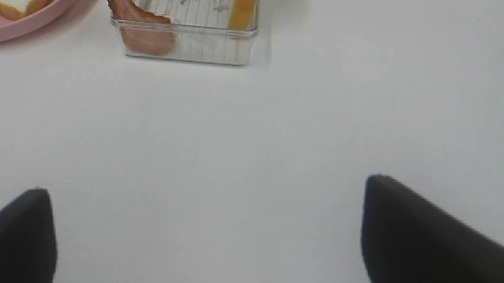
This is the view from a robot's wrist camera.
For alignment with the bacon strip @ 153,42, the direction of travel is left.
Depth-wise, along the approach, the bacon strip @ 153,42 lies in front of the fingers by 346 millimeters.
